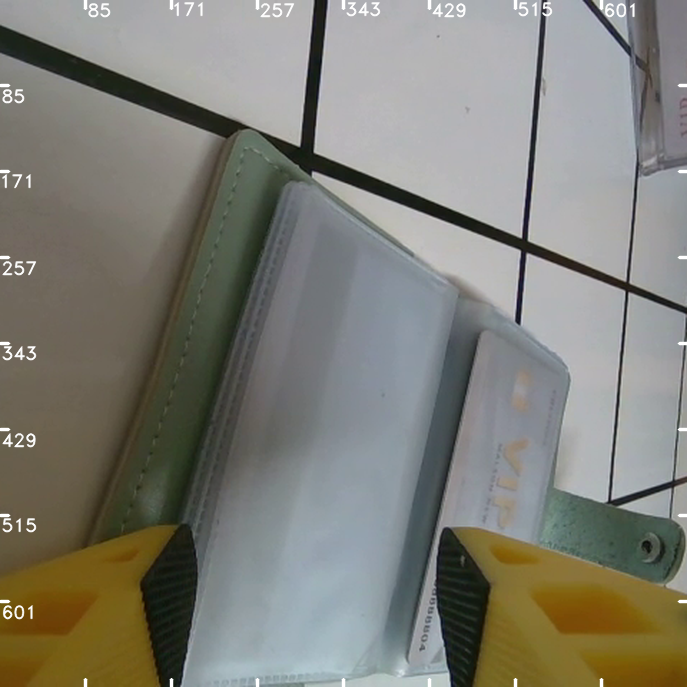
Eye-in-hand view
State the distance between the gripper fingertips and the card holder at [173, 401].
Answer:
3.6 cm
